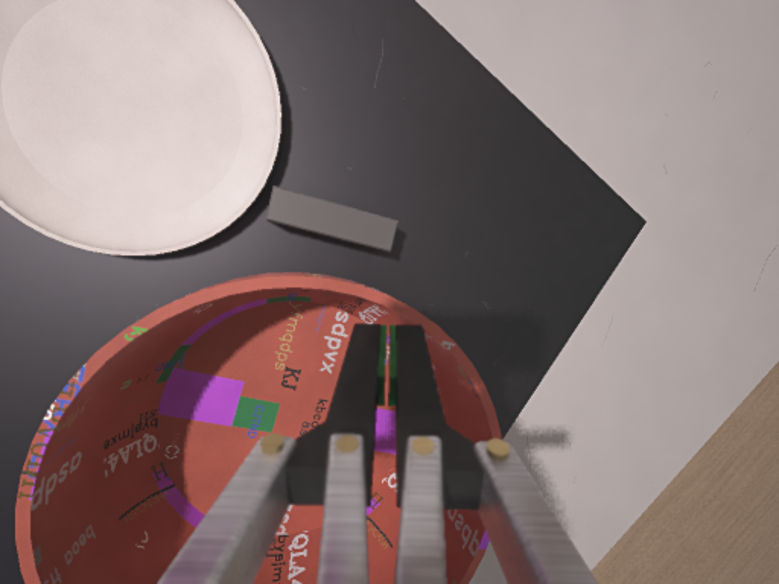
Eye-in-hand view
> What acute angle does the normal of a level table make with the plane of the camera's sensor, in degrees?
74°
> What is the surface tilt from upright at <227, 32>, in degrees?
68°
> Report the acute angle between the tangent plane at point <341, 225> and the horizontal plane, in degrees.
0°
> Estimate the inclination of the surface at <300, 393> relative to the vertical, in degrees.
90°
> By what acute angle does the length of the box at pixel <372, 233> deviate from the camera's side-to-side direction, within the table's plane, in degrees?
14°
